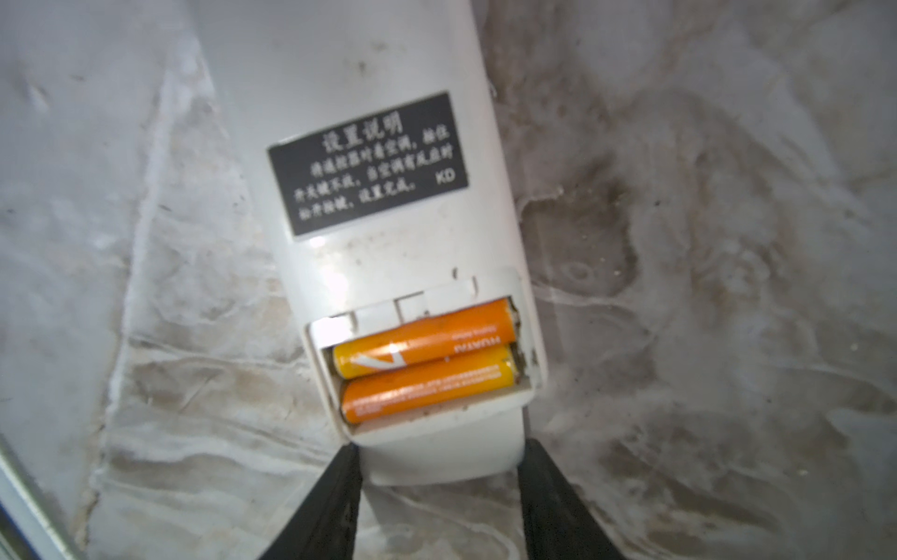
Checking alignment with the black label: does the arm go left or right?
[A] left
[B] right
A
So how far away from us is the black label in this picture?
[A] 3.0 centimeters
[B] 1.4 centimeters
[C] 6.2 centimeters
C
